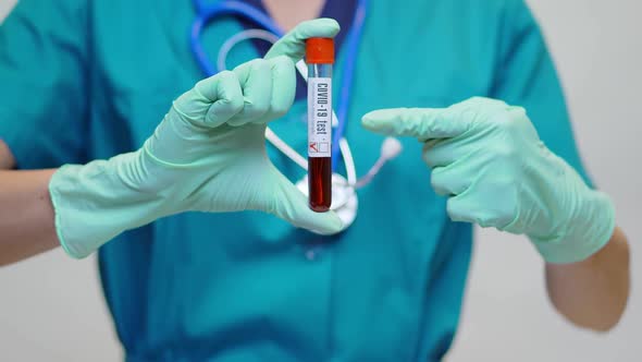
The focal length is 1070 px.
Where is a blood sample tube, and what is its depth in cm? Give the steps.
Position in the image: (319, 121)
Endpoints: (319, 38), (319, 210)
Size in the image = 210 − 38 = 172 px
Real size ≈ 9.8 cm
Depth = focal length × real size / size in the image = 1070 × 9.8 / 172 = 61.0 cm
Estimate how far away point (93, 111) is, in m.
0.73
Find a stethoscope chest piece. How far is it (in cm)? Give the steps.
Position in the image: (338, 198)
Endpoints: (305, 176), (356, 212)
Size in the image = √((356 − 305)² + (212 − 176)²) = 62 px
Real size ≈ 4.1 cm
Depth = focal length × real size / size in the image = 1070 × 4.1 / 62 = 70.8 cm
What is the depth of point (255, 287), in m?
0.70
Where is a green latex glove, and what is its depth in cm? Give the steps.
Position in the image: (195, 157)
Endpoints: (58, 236), (336, 31)
Size in the image = √((336 − 58)² + (236 − 31)²) = 345 px
Real size ≈ 21.0 cm
Depth = focal length × real size / size in the image = 1070 × 21.0 / 345 = 65.1 cm
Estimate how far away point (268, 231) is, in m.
0.71
